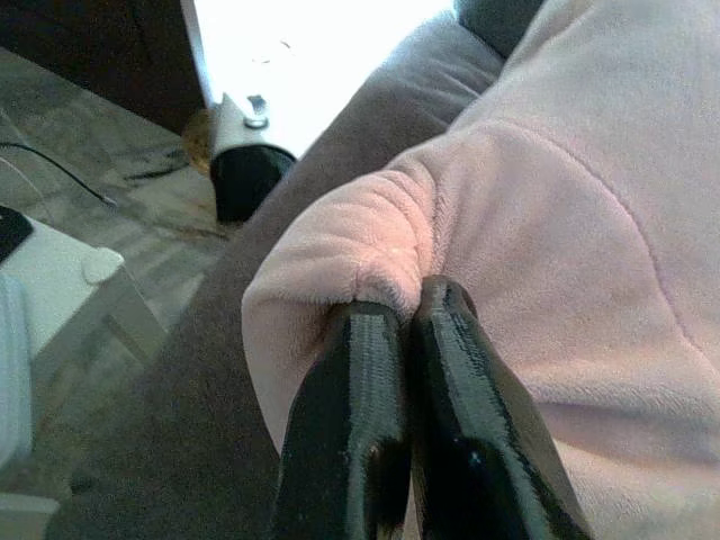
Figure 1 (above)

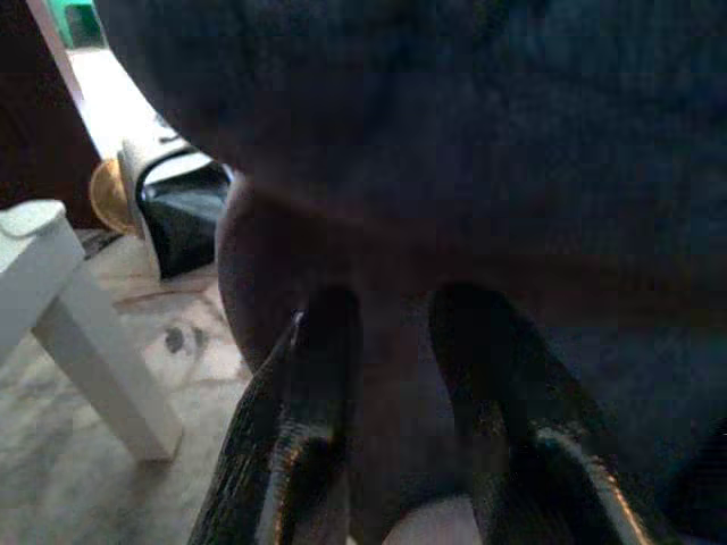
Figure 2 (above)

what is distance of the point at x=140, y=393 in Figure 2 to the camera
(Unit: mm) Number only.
525
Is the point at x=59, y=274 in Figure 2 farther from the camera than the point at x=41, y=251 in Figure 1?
No
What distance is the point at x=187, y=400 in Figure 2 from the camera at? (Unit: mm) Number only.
667
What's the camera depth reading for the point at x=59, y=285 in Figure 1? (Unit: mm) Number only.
536
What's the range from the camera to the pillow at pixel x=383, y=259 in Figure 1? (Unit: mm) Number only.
88
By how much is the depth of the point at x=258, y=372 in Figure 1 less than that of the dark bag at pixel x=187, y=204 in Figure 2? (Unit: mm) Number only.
656
